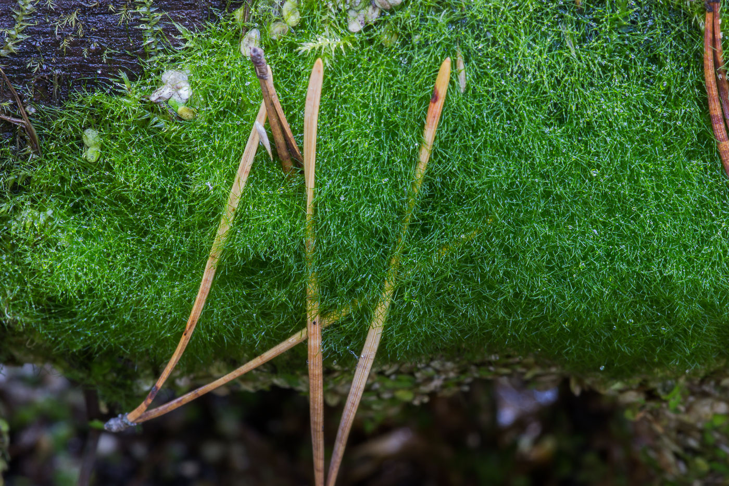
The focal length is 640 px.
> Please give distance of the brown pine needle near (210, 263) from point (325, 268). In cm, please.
1.5 centimeters
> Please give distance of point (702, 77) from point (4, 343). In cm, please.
10.5 centimeters
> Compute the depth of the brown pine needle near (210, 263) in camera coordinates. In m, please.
0.082 meters
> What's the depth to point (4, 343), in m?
0.097 meters
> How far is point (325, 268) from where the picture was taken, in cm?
8.0 centimeters
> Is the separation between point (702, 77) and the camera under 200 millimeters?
Yes
